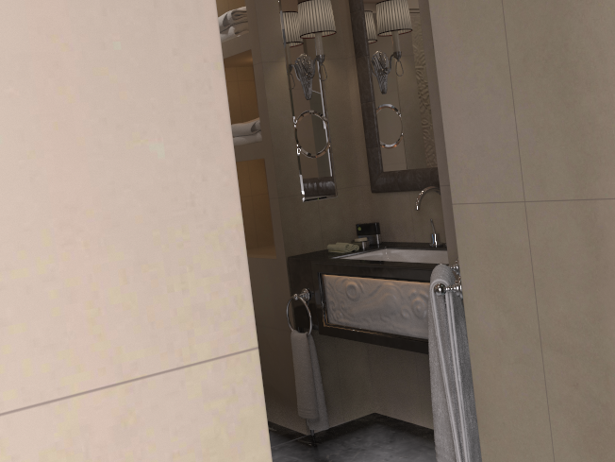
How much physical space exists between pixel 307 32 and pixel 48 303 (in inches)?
135

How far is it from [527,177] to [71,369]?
129cm

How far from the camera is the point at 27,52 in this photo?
21.2 inches

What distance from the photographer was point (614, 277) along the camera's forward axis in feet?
5.12

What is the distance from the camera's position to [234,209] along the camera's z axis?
630mm

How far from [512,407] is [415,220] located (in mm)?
2153

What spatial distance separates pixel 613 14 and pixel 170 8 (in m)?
1.10

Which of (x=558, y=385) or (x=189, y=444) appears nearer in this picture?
(x=189, y=444)

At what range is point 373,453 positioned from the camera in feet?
12.2

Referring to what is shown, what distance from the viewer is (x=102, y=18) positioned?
1.86 feet

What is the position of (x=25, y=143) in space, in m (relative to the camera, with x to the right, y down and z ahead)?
(-0.19, -0.06, 0.54)

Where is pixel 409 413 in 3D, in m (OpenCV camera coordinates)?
(0.48, 0.86, 4.05)

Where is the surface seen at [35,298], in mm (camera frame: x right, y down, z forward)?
(-179, 44, 544)

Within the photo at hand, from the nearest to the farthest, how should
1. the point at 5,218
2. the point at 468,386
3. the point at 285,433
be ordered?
the point at 5,218, the point at 468,386, the point at 285,433

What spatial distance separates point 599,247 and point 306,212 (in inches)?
99.0

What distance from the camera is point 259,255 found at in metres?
4.27

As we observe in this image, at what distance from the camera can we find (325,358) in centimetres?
410

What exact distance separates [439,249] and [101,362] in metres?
3.15

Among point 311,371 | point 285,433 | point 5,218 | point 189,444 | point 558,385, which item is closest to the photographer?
point 5,218

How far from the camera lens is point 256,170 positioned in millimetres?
4667

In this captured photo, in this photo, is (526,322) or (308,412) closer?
(526,322)

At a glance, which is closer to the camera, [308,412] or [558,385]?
[558,385]

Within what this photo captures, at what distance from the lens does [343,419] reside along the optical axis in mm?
4162
